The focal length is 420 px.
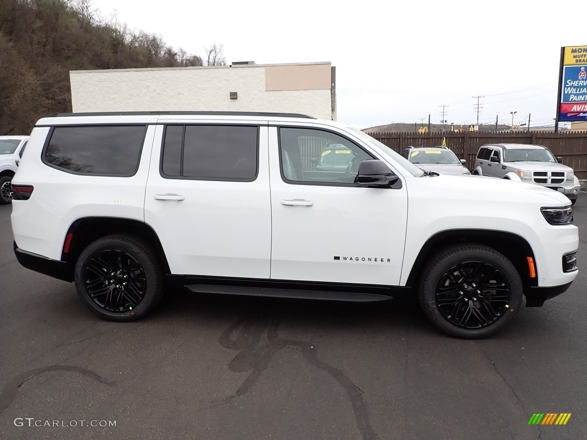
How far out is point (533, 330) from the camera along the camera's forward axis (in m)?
3.92

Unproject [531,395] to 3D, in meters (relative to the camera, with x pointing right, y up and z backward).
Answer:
(1.66, -1.22, -2.90)

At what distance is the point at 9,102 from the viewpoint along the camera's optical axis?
26984mm

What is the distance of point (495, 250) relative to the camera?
3574 millimetres

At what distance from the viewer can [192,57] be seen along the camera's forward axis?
58594 mm

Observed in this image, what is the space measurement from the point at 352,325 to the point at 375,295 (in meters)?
0.52

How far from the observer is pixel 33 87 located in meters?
29.7

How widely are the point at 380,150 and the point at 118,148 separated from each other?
8.07ft

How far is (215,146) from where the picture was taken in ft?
12.6

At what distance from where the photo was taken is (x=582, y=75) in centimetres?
1709

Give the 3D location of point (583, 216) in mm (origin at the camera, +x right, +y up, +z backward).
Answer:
(7134, 78, -10234)

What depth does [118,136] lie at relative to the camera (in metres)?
3.97

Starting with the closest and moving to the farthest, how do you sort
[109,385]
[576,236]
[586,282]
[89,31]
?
[109,385]
[576,236]
[586,282]
[89,31]

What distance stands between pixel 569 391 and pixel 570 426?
44cm

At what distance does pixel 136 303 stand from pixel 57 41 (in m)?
44.2

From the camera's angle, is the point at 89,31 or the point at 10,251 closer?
the point at 10,251

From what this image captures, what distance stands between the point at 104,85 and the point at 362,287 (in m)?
24.0

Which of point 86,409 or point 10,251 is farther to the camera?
point 10,251

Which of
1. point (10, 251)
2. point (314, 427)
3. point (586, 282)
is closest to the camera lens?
point (314, 427)

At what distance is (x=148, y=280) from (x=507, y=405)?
3097mm

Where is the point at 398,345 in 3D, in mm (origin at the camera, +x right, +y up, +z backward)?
(912, -1092, -3623)

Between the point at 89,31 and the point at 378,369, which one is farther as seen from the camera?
the point at 89,31

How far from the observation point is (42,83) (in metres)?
32.5
